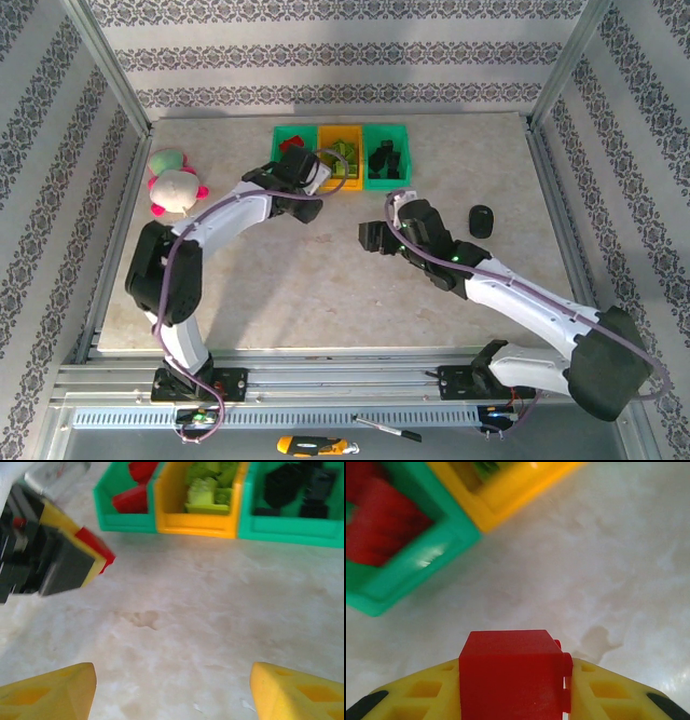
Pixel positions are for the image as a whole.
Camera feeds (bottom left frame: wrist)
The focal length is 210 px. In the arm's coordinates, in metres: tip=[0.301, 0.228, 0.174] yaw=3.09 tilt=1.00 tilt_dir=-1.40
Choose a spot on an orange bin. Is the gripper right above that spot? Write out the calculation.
Orange bin: at (196, 527)
Going straight down, the gripper lands at: (222, 695)
Offset right in the picture ≈ -0.005 m
Offset up in the picture ≈ 0.212 m
Picture right, in the arm's axes = (cos(yaw), sin(yaw)) = (cos(3.09), sin(3.09)) = (-0.999, 0.052)
Picture up, in the arm's axes = (-sin(yaw), cos(yaw)) = (-0.052, -0.999)
Move = offset right · picture right + offset up · picture up = -0.005 · (-0.999, 0.052) + 0.212 · (-0.052, -0.999) = (-0.006, -0.212) m
Target = tip + move = (0.301, 0.228) + (-0.006, -0.212) = (0.295, 0.016) m
Length of the move = √((-0.006)² + (-0.212)²) = 0.212 m
Lined up (within 0.02 m)? 0.212 ≥ 0.02, so no
